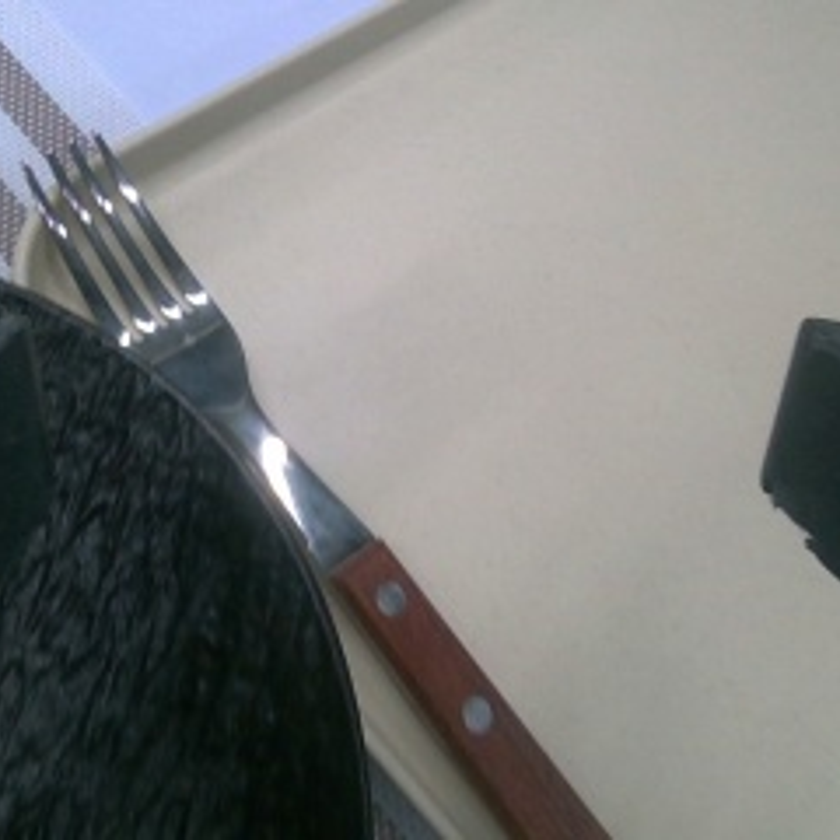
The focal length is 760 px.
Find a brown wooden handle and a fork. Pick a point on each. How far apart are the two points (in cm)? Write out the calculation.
Brown wooden handle: at (537, 806), depth: about 14.1 cm
Fork: at (152, 306), depth: about 17.1 cm
Difference in the image plane: about 12.6 cm
Depth difference = 17.1 - 14.1 = 3.0 cm
Total distance = sqrt(difference in the image plane^2 + depth difference^2) = sqrt(12.6^2 + 3.0^2) = 13.0 cm
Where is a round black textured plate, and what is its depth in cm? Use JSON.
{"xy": [141, 715], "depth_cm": 13.2}
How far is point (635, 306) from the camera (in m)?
0.199
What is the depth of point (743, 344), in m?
0.202
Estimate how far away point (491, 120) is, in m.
0.211
